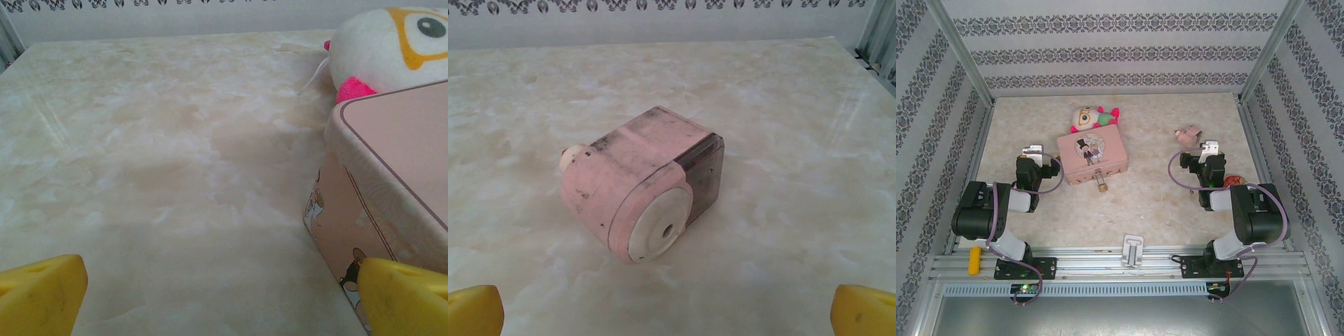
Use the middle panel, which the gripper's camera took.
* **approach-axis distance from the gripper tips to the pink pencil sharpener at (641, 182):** 0.083 m.
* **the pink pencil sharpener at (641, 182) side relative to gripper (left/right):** Left.
